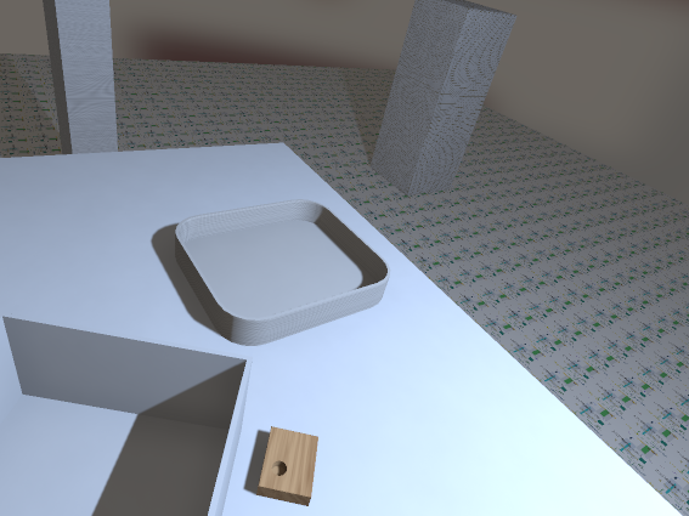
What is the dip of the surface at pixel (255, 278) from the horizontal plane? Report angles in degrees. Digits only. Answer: 0
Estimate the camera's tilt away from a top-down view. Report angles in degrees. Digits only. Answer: 55
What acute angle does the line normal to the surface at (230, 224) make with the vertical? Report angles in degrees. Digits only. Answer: 90
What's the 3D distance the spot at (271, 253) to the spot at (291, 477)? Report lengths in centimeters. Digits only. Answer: 37.6
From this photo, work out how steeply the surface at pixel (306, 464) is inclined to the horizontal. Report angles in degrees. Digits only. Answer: 0
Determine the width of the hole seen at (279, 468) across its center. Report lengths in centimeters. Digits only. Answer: 1.5
